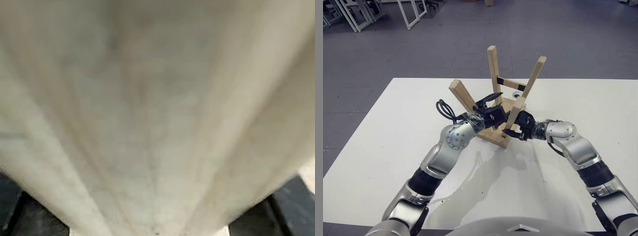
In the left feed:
[request] Tell me the distance between the camera and the point at (301, 189).
[reply] about 0.066 m
[request] Guess how far the point at (298, 211) is from the lens.
[reply] about 0.061 m
[request] What's the camera depth reading for the point at (5, 196)?
[reply] about 0.063 m
[request] If you stretched a string from the point at (5, 196) straight to the point at (121, 217), how long would it be?
[reply] about 0.023 m
